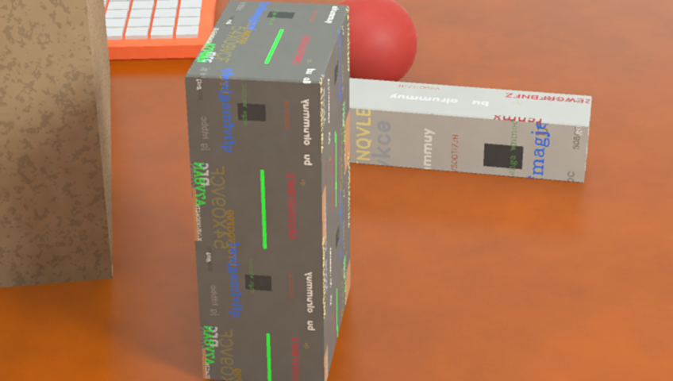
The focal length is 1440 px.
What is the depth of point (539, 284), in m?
0.793
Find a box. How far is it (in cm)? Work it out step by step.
Position in the image: (469, 129)
Endpoints: (464, 172), (470, 88)
Apparent size = sqrt((470 - 464)**2 + (172 - 88)**2) = 84 px
Actual size ~ 5.7 cm
Distance = focal length * actual size / apparent size = 1440 * 5.7 / 84 = 97.7 cm
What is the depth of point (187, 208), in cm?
87.4
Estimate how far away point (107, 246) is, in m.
0.792
